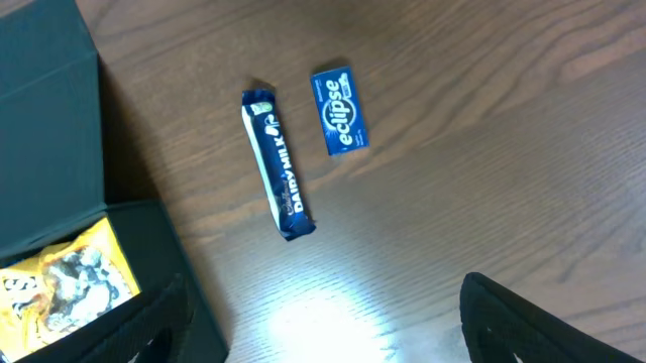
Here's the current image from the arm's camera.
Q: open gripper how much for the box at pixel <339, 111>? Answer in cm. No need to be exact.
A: 4 centimeters.
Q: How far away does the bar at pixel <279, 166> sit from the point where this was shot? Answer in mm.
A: 305 millimeters.
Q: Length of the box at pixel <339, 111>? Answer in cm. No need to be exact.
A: 8 centimeters.
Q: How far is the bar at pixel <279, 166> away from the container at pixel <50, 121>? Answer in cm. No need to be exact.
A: 23 centimeters.
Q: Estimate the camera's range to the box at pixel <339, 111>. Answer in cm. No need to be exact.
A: 30 centimeters.
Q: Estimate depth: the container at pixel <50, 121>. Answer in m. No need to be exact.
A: 0.31 meters.
